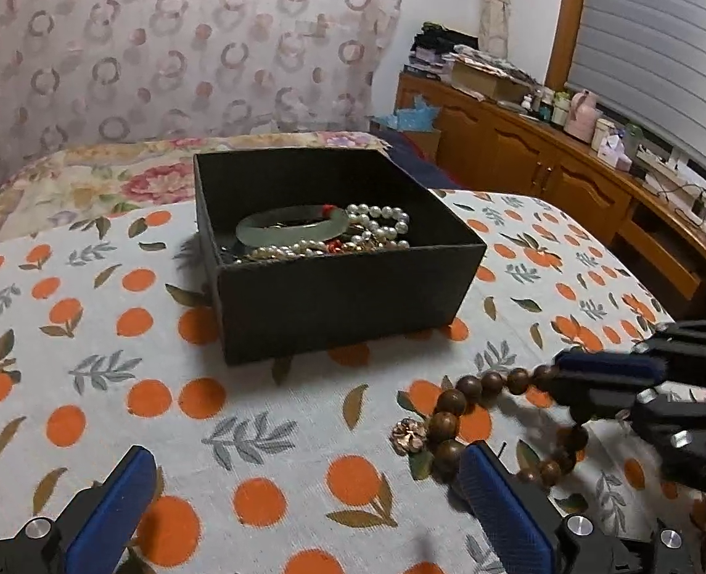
<question>Tell me how far into the scene the spot at pixel column 52, row 174 sits, measured from the camera. (Unit: inches) Roughly is fine.</question>
<answer>Around 33in.</answer>
<question>I want to know how far the spot at pixel column 83, row 484 is from the spot at pixel column 572, row 442. (Unit: inches) Roughly is fine.</question>
<answer>Straight line: 9in.</answer>
<question>If I'm looking through this camera, how far away is the spot at pixel column 572, row 442 (inches)? Roughly is fine.</question>
<answer>The camera is 6in from the spot at pixel column 572, row 442.</answer>
<question>Measure how far the spot at pixel column 52, row 174 and the spot at pixel column 383, row 528 are from each other. (Unit: inches) Roughly is fine.</question>
<answer>Close to 48in.</answer>
<question>Is the spot at pixel column 531, row 390 nearer to the point the photo was taken from than the spot at pixel column 316, row 50? True or false?</question>
<answer>true</answer>
<question>What's the camera depth reading for the spot at pixel column 587, row 87 (inches)? Roughly is fine.</question>
<answer>Close to 58in.</answer>
<question>How far back from the lens is the spot at pixel column 83, row 484 (inches)? Roughly is fine.</question>
<answer>Roughly 4in from the viewpoint.</answer>
<question>Where along the depth axis is the spot at pixel column 383, row 528, counting from the camera (inches)? Roughly is fine.</question>
<answer>Its depth is about 5in.</answer>
